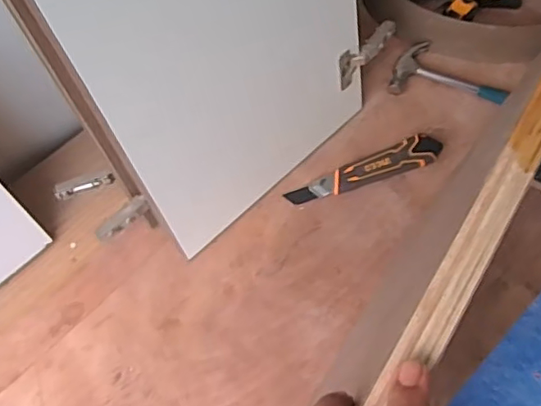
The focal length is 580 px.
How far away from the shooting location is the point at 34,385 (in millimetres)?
690

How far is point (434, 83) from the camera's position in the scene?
874 millimetres

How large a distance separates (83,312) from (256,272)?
22.6 cm

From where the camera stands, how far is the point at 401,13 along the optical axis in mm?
878

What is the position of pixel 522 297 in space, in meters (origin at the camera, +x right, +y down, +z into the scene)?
(0.327, 0.123, 0.746)

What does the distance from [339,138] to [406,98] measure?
0.125m

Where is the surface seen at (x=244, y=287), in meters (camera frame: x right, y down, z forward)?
(-0.034, 0.111, 0.751)

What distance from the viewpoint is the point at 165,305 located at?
734 mm

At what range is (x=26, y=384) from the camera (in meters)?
0.691

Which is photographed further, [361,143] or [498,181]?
[361,143]

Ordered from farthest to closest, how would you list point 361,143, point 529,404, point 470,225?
point 529,404
point 361,143
point 470,225

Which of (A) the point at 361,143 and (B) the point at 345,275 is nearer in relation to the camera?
(B) the point at 345,275

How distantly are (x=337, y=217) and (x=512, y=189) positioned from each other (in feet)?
1.603

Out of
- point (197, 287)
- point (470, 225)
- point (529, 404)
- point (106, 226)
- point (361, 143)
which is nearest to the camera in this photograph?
point (470, 225)

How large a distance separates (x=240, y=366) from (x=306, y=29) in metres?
0.422

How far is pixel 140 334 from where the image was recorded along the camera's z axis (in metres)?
0.717

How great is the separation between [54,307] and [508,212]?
60.4 cm

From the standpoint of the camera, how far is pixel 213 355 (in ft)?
2.346

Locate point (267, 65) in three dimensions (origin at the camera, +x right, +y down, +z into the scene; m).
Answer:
(-0.004, -0.171, 0.717)

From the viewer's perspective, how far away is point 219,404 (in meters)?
0.698

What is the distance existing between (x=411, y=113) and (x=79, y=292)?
53.3cm

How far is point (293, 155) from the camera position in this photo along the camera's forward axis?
81.8 cm

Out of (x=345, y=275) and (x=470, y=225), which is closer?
(x=470, y=225)
